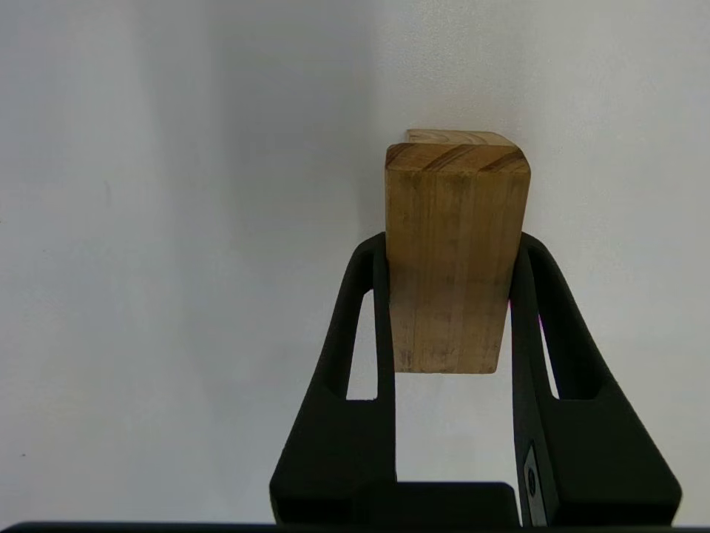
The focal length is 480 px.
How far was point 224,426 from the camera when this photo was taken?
27.4cm

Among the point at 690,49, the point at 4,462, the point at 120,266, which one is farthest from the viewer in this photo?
the point at 4,462

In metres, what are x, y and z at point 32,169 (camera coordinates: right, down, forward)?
(-0.141, -0.042, 0.223)

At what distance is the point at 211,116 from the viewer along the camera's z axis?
21.2cm

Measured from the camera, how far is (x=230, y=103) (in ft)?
0.688

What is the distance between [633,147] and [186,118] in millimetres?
200

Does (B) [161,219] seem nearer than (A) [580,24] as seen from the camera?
No

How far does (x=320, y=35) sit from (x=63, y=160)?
12.5 centimetres

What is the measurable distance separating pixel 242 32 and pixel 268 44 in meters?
0.011

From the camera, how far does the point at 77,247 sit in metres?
0.236

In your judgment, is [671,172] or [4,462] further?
[4,462]

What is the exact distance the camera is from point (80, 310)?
0.248 metres

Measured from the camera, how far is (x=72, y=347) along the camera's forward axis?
0.839 feet

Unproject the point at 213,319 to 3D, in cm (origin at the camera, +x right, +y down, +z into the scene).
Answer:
(-7.1, 2.7, 24.9)

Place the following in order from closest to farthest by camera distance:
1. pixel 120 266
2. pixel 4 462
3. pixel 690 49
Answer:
1. pixel 690 49
2. pixel 120 266
3. pixel 4 462

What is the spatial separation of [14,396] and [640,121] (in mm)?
340

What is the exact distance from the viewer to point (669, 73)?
7.67 inches

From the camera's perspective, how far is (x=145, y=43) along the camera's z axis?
0.202 metres

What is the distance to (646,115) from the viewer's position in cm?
20.2

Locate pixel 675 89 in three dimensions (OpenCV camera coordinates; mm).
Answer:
(141, -78, 197)

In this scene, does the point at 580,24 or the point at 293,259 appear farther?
the point at 293,259

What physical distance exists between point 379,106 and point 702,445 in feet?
0.900

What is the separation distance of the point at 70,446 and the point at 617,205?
0.318 meters
